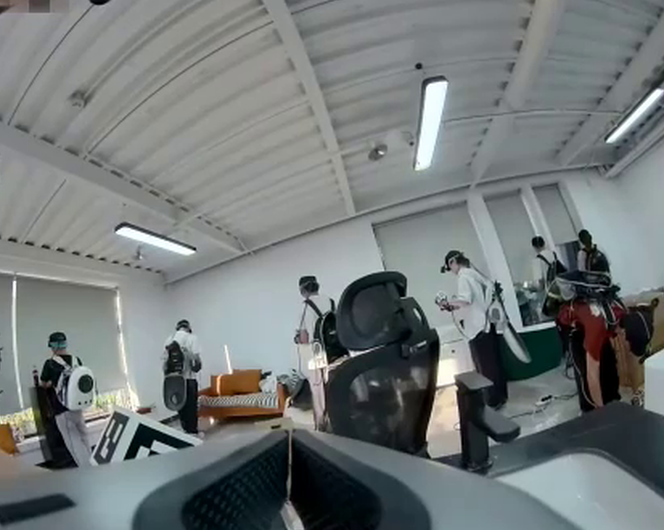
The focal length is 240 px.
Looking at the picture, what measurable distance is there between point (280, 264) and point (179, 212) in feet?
5.785

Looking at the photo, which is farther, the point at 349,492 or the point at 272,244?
the point at 272,244

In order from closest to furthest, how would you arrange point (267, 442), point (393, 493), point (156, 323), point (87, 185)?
1. point (393, 493)
2. point (267, 442)
3. point (87, 185)
4. point (156, 323)

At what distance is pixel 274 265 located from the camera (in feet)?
13.037

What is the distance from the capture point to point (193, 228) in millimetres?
2948

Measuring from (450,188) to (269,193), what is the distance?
8.652 feet

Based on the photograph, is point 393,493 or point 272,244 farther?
point 272,244

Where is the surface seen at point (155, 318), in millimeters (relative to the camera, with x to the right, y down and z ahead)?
(-3315, 904, 3770)

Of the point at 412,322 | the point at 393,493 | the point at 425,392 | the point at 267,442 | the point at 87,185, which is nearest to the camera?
the point at 393,493

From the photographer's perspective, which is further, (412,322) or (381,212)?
(381,212)

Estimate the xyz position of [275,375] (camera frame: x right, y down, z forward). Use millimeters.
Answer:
(-860, 1705, 3442)

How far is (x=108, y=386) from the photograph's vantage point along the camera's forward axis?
258.1cm

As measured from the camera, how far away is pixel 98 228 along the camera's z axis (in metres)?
2.356

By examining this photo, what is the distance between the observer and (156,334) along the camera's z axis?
3.681m

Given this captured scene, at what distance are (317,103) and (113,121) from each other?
159.1cm

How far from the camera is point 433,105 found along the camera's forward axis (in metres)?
1.819

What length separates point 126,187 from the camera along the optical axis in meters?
1.936

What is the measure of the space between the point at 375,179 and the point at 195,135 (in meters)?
2.267

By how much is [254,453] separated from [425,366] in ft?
2.309

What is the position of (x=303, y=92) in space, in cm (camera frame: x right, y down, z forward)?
(-19.4, -141.7, 183.9)

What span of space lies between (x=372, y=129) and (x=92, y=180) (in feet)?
8.818

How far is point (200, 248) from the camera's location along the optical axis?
373.8 cm

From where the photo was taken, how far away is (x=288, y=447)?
0.083 metres
